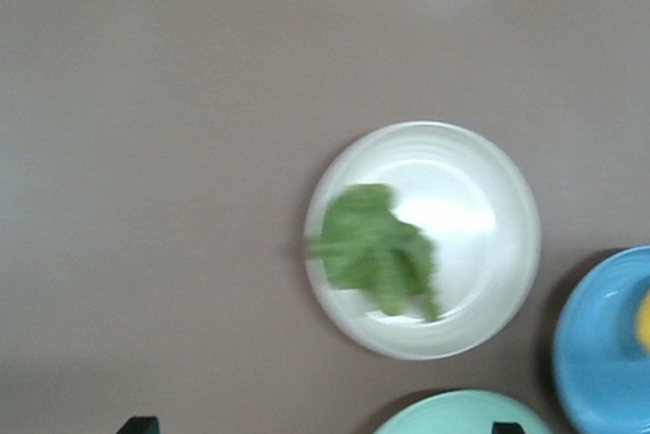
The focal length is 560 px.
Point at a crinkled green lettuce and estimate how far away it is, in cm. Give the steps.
Position in the image: (372, 251)
Endpoints: (347, 288), (419, 232)
Span in pixels = sqrt((419 - 347)**2 + (288 - 232)**2) = 91 px
True span ~ 7.7 cm
Depth = focal length * true span / span in pixels = 560 * 7.7 / 91 = 47.4 cm
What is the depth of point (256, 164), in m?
0.460
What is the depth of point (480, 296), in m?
0.500
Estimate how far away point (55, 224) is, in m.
0.426
